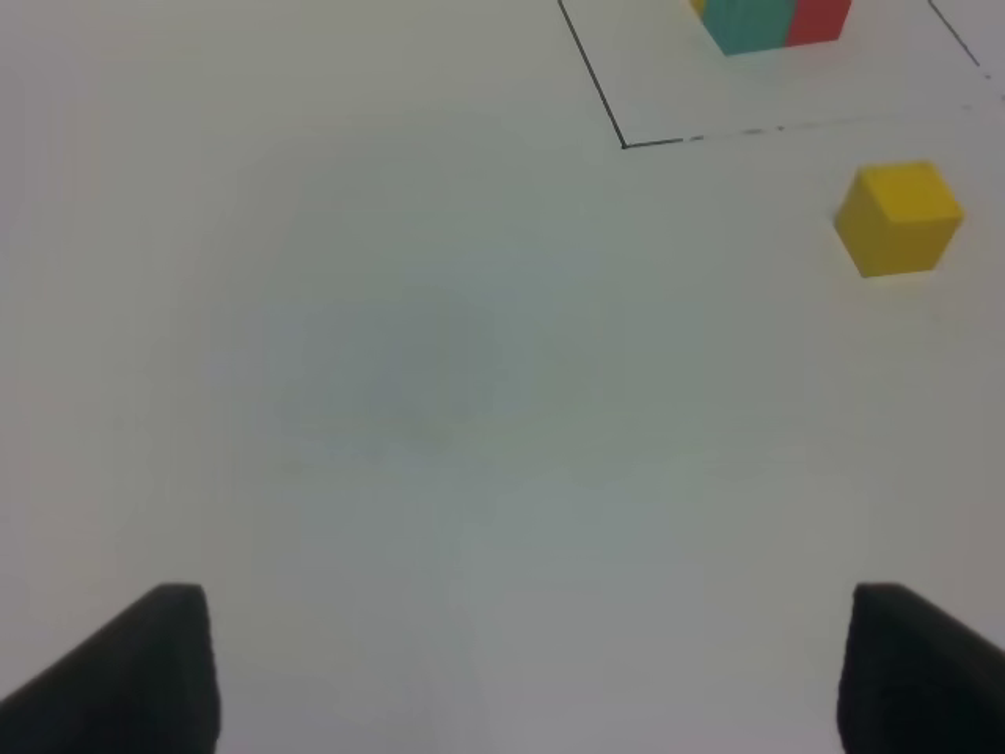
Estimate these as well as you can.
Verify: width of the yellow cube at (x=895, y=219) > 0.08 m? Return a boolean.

False

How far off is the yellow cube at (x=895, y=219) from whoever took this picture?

459 mm.

